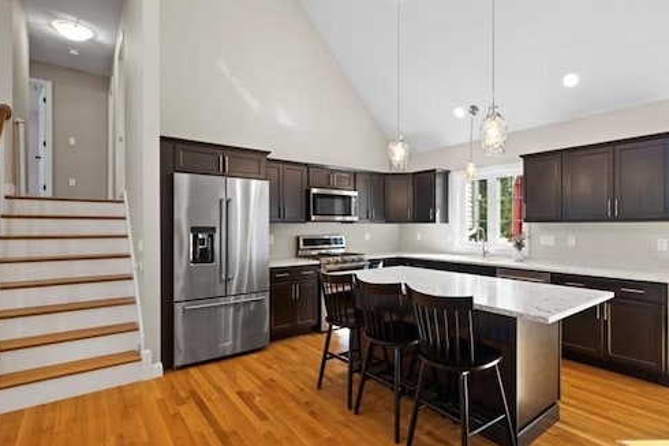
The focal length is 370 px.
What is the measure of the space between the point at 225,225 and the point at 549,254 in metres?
3.82

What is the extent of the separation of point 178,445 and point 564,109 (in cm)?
487

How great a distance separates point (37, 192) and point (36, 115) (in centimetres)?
140

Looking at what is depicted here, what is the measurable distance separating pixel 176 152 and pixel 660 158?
4641 mm

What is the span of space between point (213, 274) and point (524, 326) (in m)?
3.00

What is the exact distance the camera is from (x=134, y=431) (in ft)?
8.68

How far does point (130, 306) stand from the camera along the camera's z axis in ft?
12.7

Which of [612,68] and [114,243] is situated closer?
[612,68]

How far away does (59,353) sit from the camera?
3401 millimetres

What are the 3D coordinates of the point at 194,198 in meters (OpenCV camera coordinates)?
(-1.37, -0.24, 3.86)

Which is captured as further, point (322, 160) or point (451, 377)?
point (322, 160)

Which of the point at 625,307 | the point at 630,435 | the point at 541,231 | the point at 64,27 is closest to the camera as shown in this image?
the point at 630,435

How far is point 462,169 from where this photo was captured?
5.50 m

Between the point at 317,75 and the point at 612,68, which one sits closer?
the point at 612,68

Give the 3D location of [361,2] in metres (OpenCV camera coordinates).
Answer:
(0.37, -2.85, 4.75)

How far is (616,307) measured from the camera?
10.4 ft

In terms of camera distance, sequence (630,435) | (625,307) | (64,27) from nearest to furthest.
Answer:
(630,435) → (625,307) → (64,27)

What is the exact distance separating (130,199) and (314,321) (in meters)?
2.65

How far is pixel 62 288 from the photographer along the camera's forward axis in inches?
150

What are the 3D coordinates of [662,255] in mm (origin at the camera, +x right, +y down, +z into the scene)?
(3290, 327, 3335)

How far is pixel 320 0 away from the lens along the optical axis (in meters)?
5.16

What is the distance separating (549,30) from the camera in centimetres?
352

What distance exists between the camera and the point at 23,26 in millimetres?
5404
